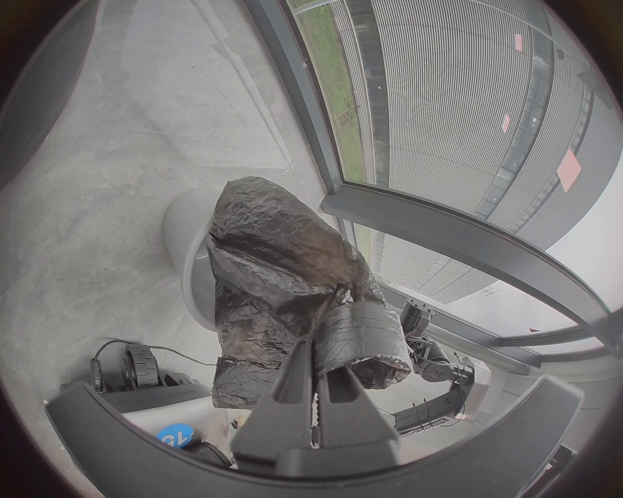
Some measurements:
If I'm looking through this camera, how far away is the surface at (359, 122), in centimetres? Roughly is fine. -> About 45 cm
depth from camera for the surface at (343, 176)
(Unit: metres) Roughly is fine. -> About 0.71 m
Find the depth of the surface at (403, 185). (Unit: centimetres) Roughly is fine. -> About 58 cm
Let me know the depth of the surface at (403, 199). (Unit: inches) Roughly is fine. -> About 24 in
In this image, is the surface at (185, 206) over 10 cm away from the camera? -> Yes
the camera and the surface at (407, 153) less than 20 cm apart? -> No
